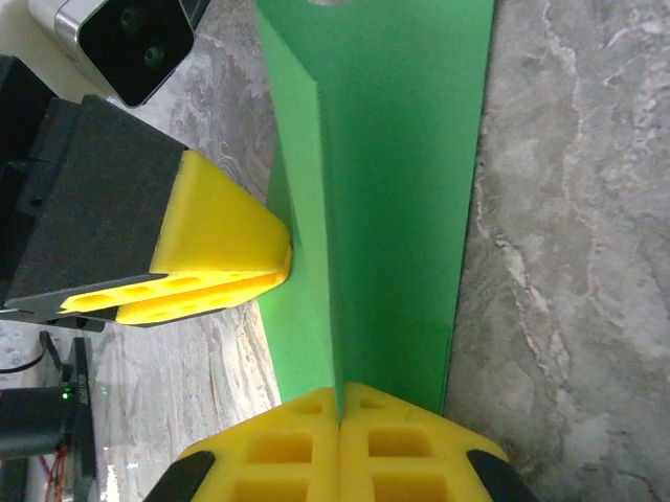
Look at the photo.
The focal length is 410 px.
Q: What is the true 3D distance from pixel (484, 68) to the paper plane at (398, 157)?
(a) 2.1 in
(b) 1.1 in
A: (b)
Q: Estimate the camera's range to the paper plane at (398, 157).
(a) 4.0 in
(b) 2.7 in
(c) 6.0 in
(d) 1.8 in
A: (a)
Q: At what distance from the camera does pixel (416, 72) appear?
(a) 2.1 in
(b) 0.5 in
(c) 1.0 in
(d) 4.0 in
A: (d)
Q: What's the z-distance of pixel (131, 147) from the camera?
(a) 4.3 in
(b) 1.1 in
(c) 2.1 in
(d) 0.5 in
A: (a)
Q: Pixel (484, 68) or pixel (81, 320): which one is farther away from the camera?
(a) pixel (484, 68)
(b) pixel (81, 320)
A: (b)
Q: What is the distance between the camera and pixel (156, 405)?
(a) 9.2 in
(b) 2.9 in
(c) 5.2 in
A: (a)
Q: pixel (239, 155) vs pixel (303, 445), which is further away
(a) pixel (239, 155)
(b) pixel (303, 445)
A: (a)
Q: Any idea how far pixel (131, 147) is from pixel (303, 445)?
(a) 3.5 in
(b) 5.4 in
A: (a)
